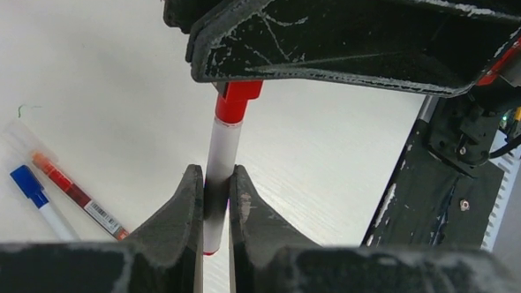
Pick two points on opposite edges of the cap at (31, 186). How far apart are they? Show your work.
Real size ≈ 3.2 cm
Endpoints: (17, 168), (44, 204)
Apparent size = √((44 − 17)² + (204 − 168)²) = 45 px
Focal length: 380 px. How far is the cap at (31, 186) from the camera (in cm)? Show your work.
Depth = focal length × real size ÷ apparent size = 380 × 3.2 ÷ 45 = 27.0 cm
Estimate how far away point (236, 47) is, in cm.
8.1
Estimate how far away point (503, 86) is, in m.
0.360
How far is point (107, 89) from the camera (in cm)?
31.4
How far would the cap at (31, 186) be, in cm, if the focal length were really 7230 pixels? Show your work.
Depth = focal length × real size ÷ apparent size = 7230 × 3.2 ÷ 45 = 514.1 cm
